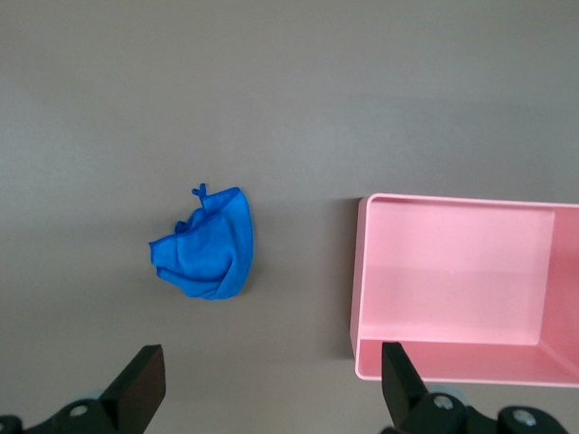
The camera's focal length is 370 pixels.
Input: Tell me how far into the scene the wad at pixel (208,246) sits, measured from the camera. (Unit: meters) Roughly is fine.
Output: ~0.52 meters.
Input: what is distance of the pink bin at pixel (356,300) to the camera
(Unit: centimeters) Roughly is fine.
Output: ~52 centimeters.
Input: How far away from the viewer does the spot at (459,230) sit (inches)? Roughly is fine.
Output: ~22 inches.
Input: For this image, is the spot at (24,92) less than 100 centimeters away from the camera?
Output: Yes.
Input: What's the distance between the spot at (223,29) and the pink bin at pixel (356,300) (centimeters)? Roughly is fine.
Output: ~43 centimeters.
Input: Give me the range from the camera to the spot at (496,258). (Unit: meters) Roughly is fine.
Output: ~0.56 meters.
